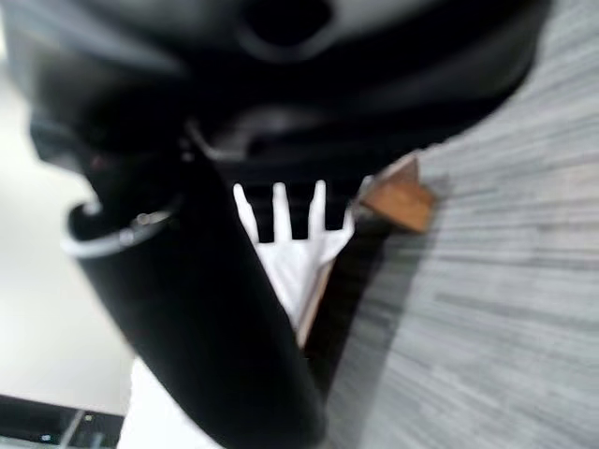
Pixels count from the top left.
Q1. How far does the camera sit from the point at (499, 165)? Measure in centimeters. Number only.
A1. 85.8

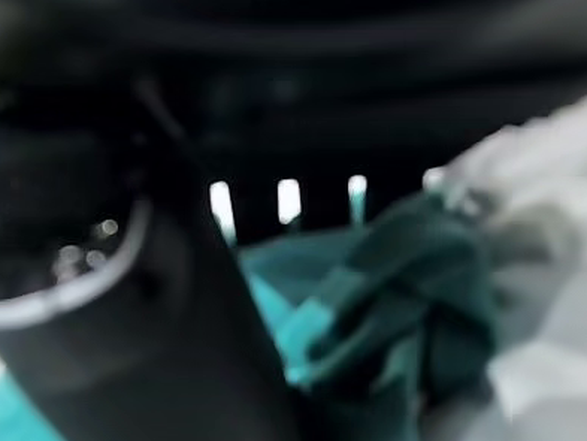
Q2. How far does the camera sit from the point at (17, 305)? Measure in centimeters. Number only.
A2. 5.4

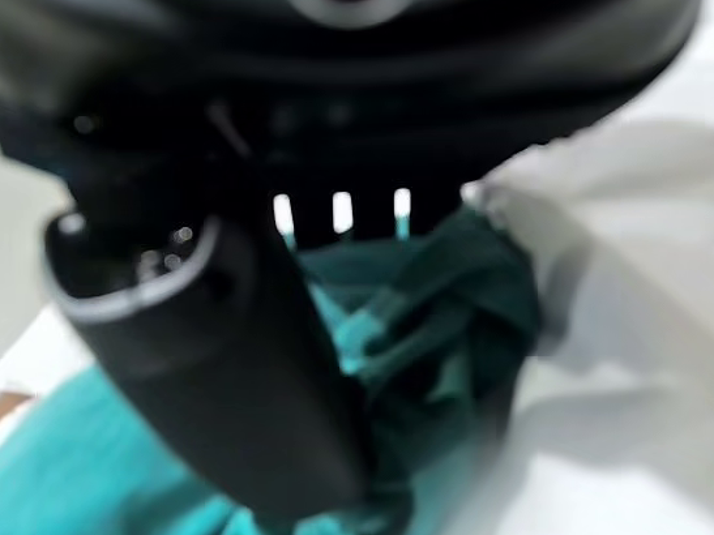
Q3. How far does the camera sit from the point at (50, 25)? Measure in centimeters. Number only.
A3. 4.6

